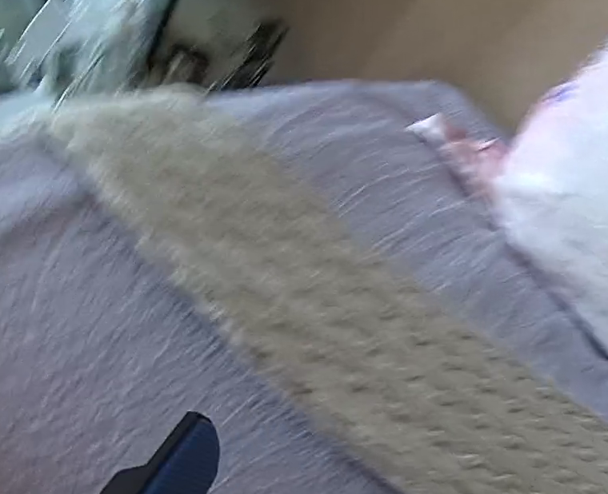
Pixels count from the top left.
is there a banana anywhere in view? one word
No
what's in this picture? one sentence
A blurry view of a long beige knitted piece lying across a greyish-purple fabric surface, with a white and pink item at the right, some clutter at the top left and a dark gripper tip at the bottom.
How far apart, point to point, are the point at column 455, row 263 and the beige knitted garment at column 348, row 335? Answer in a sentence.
The vector from the point at column 455, row 263 to the beige knitted garment at column 348, row 335 has a length of 9.9 cm.
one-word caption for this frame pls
Knitwear
